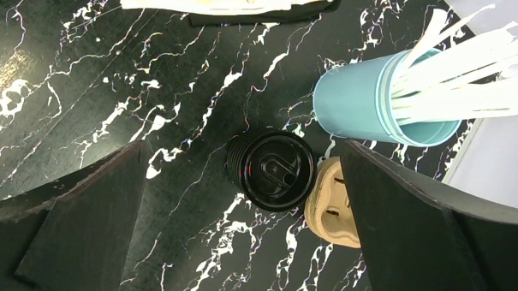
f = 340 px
1. If my eyes are on the black ribbed cup near (x=271, y=164) and I'm where the camera is, should I glance left or right to spot the teal cup near (x=351, y=97)?
(1) right (2) left
1
2. Someone faces the lens and wants the teal cup near (x=351, y=97). Starting from the black ribbed cup near (x=271, y=164), which way should they reach, their left or right?
(1) left (2) right
1
